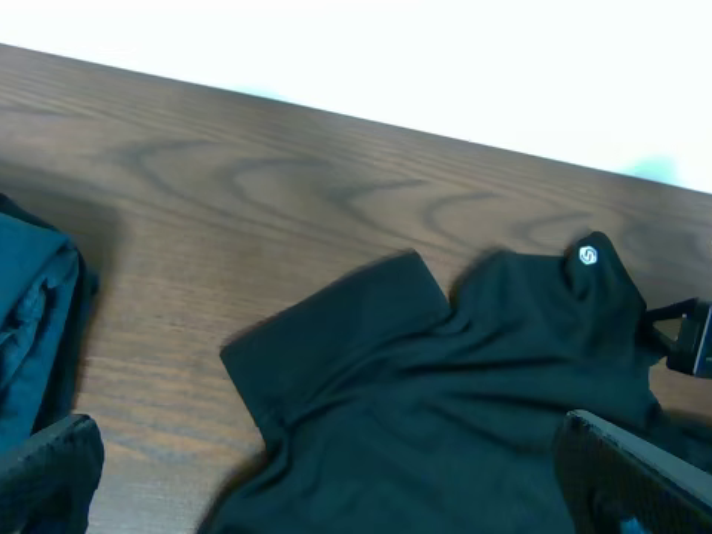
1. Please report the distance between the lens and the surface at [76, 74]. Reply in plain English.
The surface at [76, 74] has a depth from the camera of 444 millimetres.
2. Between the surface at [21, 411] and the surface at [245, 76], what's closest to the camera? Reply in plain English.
Of the two, the surface at [21, 411] and the surface at [245, 76], the one nearest the camera is the surface at [21, 411].
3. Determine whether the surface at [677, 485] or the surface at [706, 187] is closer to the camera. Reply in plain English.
When the surface at [677, 485] and the surface at [706, 187] are compared by distance to the camera, the closer is the surface at [677, 485].
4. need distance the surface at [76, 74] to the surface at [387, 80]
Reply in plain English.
Going straight from the surface at [76, 74] to the surface at [387, 80] covers 300 millimetres.
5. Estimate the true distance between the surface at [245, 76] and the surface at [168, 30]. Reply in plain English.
The distance from the surface at [245, 76] to the surface at [168, 30] is 81 millimetres.
